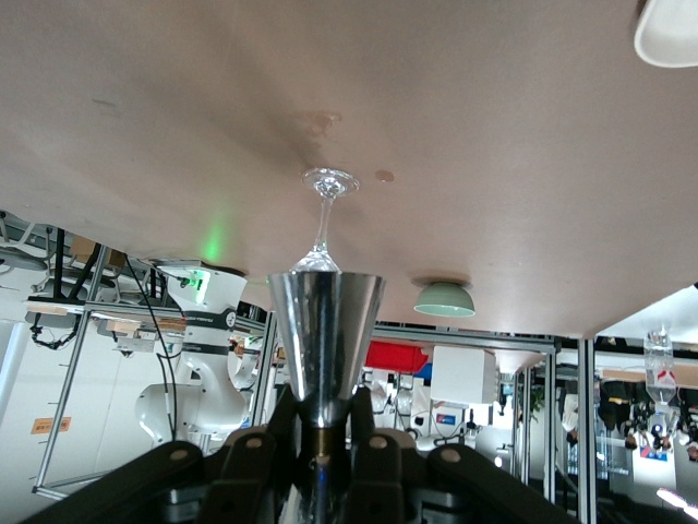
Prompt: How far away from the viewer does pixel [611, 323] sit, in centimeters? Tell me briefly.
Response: The range from the camera to pixel [611, 323] is 116.4 cm.

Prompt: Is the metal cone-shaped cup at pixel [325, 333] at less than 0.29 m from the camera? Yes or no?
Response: Yes.

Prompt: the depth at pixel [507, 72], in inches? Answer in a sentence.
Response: Seen from the camera, pixel [507, 72] lies at a depth of 11.6 in.

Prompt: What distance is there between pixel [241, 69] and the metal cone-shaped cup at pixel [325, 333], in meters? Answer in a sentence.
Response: The vector from pixel [241, 69] to the metal cone-shaped cup at pixel [325, 333] has a length of 0.273 m.

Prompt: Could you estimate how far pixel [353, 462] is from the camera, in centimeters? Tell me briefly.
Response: Measured from the camera, pixel [353, 462] is 10.8 cm away.

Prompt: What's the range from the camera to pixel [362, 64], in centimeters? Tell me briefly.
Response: Pixel [362, 64] lies at roughly 30.6 cm from the camera.

